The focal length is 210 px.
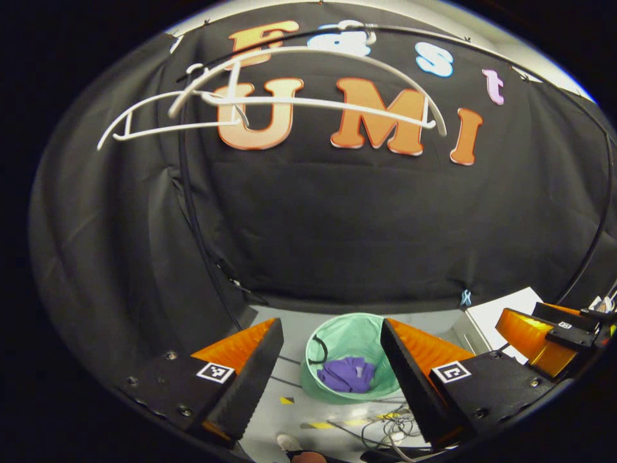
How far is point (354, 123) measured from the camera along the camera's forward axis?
2.010ft

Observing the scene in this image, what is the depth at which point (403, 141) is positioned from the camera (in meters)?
0.632

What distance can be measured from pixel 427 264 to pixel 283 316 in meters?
0.912

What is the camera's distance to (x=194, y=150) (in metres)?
0.667

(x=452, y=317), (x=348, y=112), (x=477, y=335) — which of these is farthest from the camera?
(x=452, y=317)

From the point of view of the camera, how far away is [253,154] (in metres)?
0.681

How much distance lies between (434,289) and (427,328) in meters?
0.296

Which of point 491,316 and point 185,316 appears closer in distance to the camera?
point 491,316

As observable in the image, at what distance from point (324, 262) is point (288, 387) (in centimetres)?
73.4

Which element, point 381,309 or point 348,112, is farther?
point 381,309

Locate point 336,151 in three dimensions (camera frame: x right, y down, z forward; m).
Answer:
(0.093, -0.325, 0.679)

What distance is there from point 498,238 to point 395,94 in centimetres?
108.2

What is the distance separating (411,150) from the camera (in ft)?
2.124

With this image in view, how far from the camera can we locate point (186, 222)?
2.639 feet

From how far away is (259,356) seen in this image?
9.8 centimetres

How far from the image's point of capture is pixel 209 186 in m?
0.763

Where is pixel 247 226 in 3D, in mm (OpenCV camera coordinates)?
(-266, -24, 870)

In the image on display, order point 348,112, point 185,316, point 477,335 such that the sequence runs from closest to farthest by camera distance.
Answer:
point 477,335, point 348,112, point 185,316

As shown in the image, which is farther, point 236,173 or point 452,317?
point 452,317

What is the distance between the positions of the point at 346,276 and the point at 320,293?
0.210 meters

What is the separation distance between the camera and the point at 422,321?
1032mm

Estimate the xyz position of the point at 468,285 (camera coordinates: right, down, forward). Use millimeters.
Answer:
(1100, 428, 1062)

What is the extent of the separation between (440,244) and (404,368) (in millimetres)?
1045
